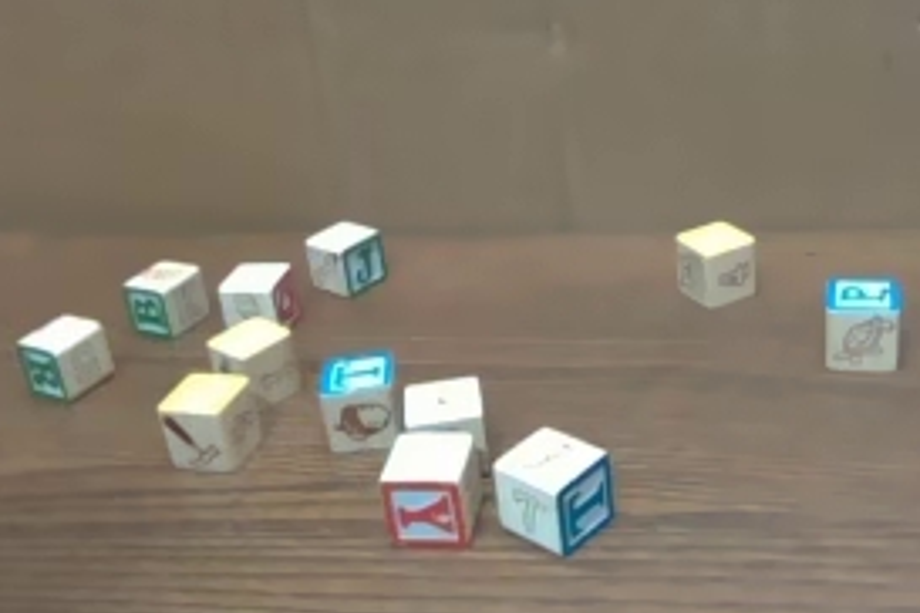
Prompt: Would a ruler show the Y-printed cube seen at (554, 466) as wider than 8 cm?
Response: nope

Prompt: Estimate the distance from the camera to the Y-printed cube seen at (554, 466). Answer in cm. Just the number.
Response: 38.7

